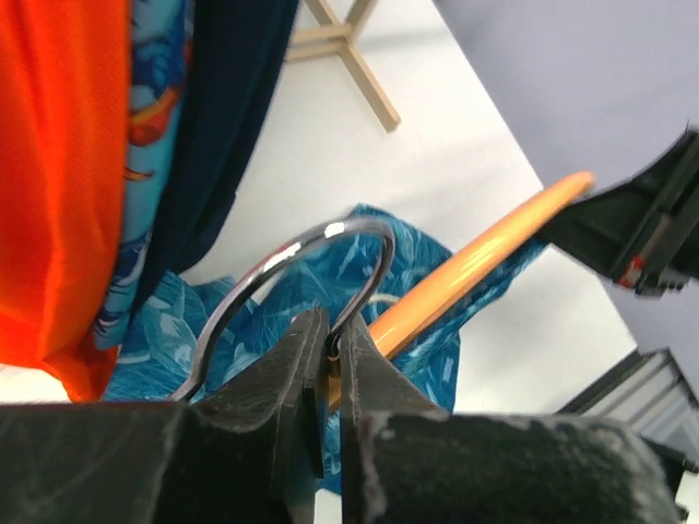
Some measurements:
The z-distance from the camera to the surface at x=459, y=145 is 0.673 m.
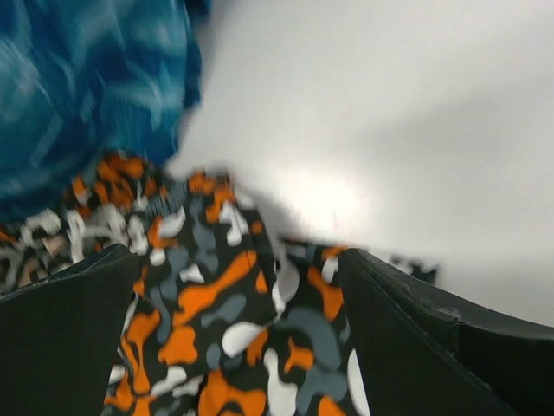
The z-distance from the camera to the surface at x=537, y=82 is 0.293 m.
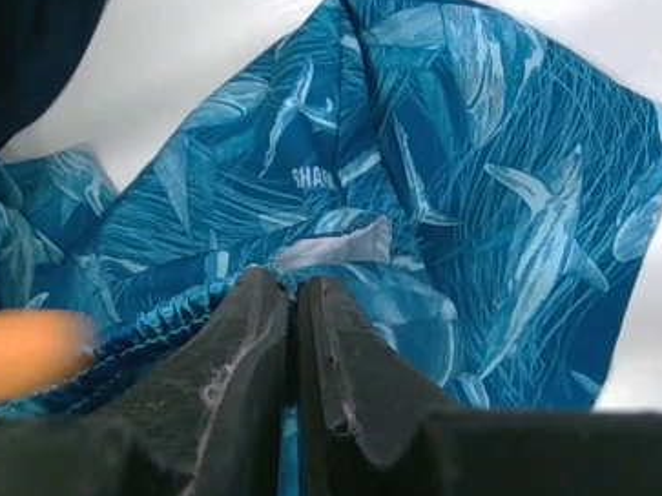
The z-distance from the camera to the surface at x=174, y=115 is 0.389 m.
